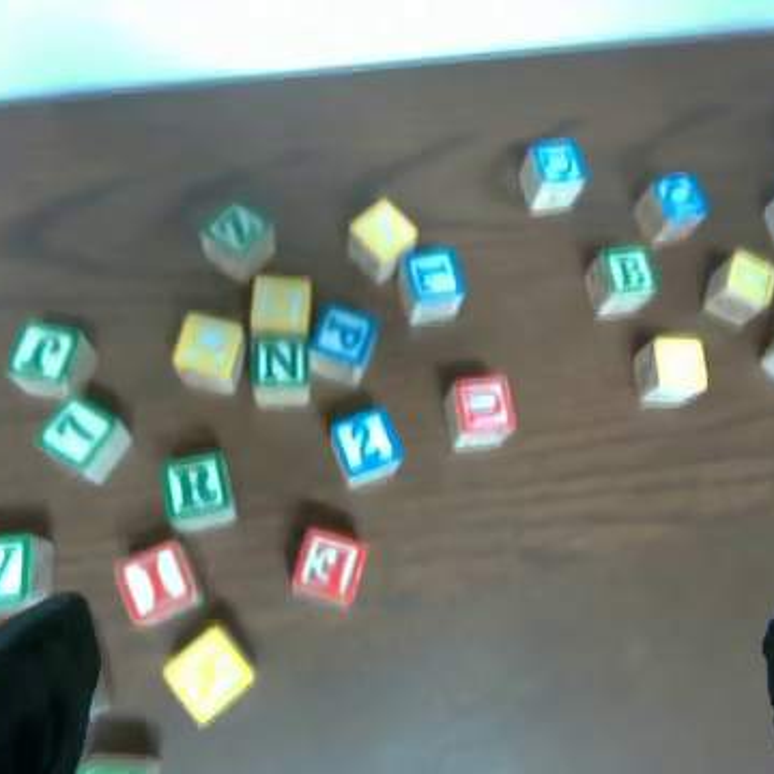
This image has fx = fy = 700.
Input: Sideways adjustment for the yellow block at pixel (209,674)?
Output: The left-right offset of the yellow block at pixel (209,674) with respect to the end effector is 3.8 inches left.
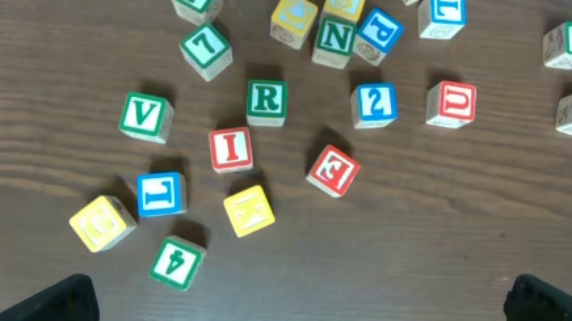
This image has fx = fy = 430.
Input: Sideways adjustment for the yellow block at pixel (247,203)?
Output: The left-right offset of the yellow block at pixel (247,203) with respect to the end effector is 1.5 inches left.
